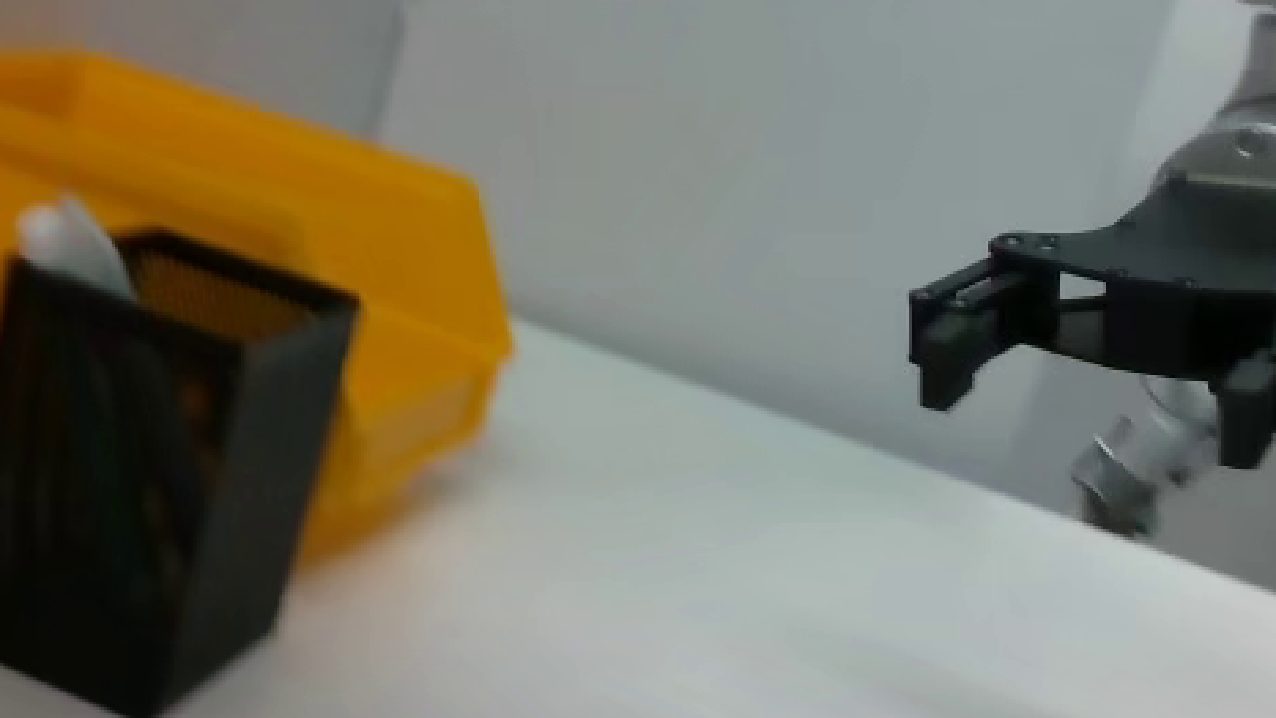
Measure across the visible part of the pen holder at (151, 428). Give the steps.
Actual span ≈ 13.2 cm
Edge pixels: (76, 695), (197, 245)
Apparent span = √((197 − 76)² + (695 − 245)²) = 466 px
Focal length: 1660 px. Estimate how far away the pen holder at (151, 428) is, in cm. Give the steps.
Distance from the camera = focal length × actual span ÷ apparent span = 1660 × 13.2 ÷ 466 = 47.0 cm
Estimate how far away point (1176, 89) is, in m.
2.42
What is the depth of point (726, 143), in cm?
93.0
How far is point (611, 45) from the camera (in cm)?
94.1
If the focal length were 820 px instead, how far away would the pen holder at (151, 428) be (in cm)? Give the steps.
Distance from the camera = focal length × actual span ÷ apparent span = 820 × 13.2 ÷ 466 = 23.2 cm
